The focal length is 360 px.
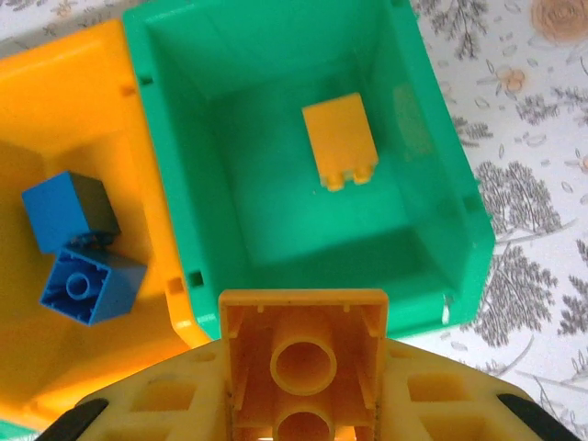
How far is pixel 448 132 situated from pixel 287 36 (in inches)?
4.05

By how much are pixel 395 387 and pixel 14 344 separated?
8.12 inches

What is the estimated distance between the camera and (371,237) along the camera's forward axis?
21.3 centimetres

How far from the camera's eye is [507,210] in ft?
0.690

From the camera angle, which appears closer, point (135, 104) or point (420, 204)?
point (135, 104)

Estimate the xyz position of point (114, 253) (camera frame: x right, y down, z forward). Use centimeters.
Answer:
(-11.5, 2.1, 22.5)

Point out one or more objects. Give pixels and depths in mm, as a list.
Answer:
- orange container (57, 115): 201 mm
- orange-yellow lego (303, 323): 73 mm

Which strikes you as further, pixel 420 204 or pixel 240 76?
pixel 240 76

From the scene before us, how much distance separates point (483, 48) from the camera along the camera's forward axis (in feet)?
0.718

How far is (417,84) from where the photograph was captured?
0.470 feet

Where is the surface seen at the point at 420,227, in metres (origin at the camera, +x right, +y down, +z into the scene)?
(0.067, 0.004, 0.194)

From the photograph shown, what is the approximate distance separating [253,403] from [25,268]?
0.634ft

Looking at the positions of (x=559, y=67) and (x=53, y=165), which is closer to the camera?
(x=559, y=67)

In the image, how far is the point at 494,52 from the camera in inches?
8.58

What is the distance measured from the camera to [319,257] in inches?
8.47

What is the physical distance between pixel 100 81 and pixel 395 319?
19.1 centimetres

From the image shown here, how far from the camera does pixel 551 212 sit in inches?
8.17

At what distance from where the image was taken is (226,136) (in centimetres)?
22.6
